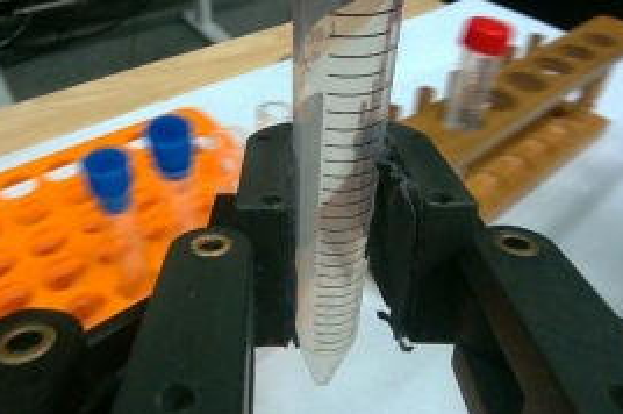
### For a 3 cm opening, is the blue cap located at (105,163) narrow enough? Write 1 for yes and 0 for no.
1

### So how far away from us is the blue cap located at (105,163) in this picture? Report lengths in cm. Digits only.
16.8

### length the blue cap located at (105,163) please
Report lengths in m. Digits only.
0.023

